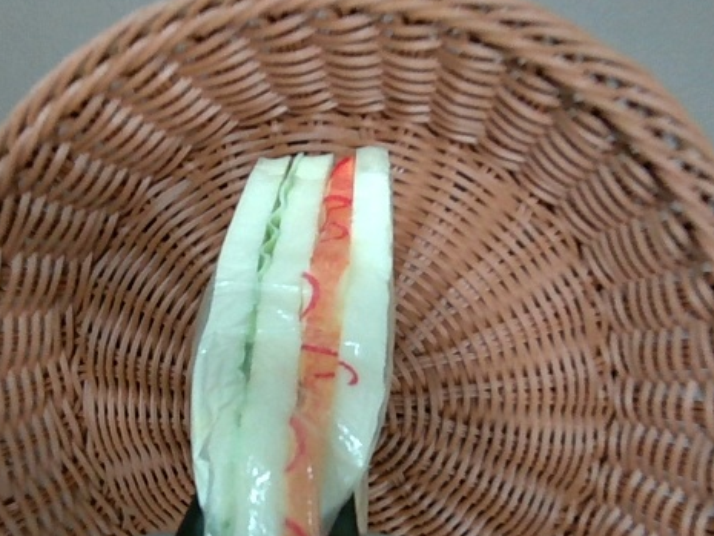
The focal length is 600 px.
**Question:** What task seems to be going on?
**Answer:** The gripper seems to be putting a wrapped sandwich into a wicker basket or taking it out.

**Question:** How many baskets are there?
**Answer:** one

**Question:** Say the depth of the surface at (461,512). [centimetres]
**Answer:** around 23.6cm

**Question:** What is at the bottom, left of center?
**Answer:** a wrapped sandwich

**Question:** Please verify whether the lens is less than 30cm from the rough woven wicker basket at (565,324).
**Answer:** yep

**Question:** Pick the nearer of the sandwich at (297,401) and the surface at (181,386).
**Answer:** the sandwich at (297,401)

